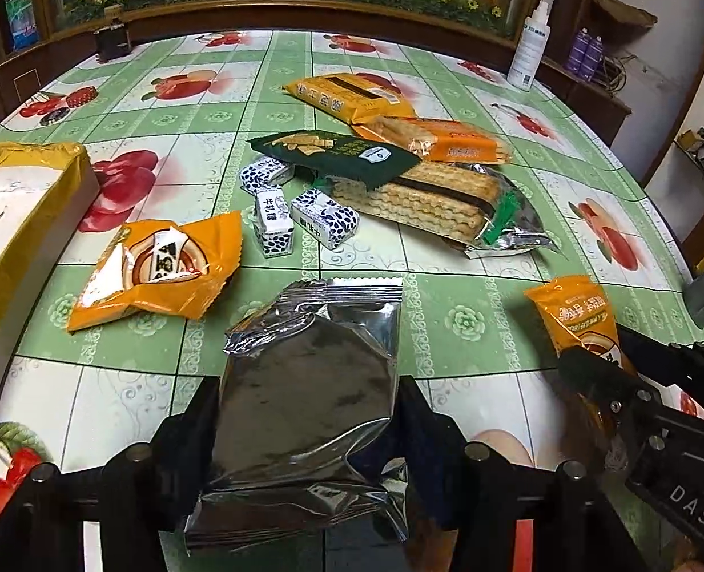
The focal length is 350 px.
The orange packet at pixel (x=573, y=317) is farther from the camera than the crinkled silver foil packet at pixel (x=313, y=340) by 31 millimeters.
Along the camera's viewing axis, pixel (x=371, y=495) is 91 millimeters out.
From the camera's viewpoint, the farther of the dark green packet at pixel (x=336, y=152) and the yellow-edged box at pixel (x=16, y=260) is the dark green packet.
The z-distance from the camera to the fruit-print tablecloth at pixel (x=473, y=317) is 170 millimeters.
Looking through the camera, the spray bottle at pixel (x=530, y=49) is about 424 millimeters away.
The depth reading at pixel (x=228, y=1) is 792 millimeters.
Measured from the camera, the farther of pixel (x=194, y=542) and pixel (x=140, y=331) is pixel (x=140, y=331).
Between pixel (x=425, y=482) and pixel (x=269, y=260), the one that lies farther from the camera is pixel (x=269, y=260).
